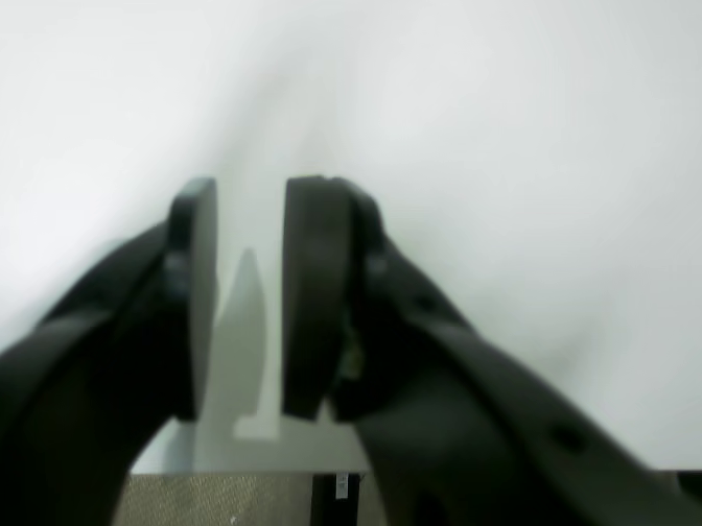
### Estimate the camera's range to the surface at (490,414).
6.9 cm.

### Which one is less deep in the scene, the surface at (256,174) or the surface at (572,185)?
The surface at (256,174).

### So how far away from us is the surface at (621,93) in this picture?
19.3 cm.

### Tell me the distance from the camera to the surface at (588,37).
18.8 cm.

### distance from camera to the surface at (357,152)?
16.9 cm.

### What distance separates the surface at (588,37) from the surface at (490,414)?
15.9 cm.

